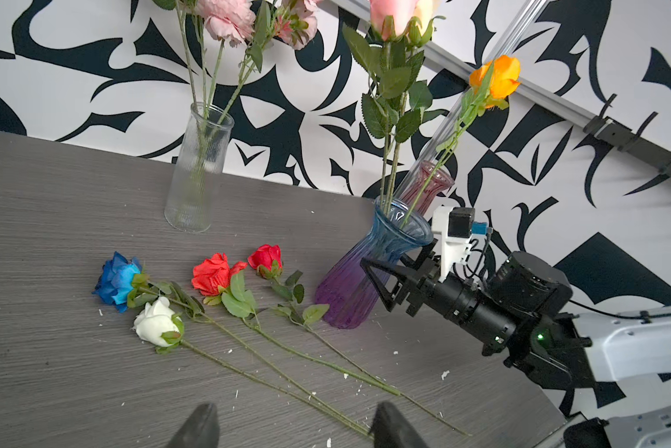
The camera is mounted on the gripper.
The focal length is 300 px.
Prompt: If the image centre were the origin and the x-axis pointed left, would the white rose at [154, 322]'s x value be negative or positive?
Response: positive

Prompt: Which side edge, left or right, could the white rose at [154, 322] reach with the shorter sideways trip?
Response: left

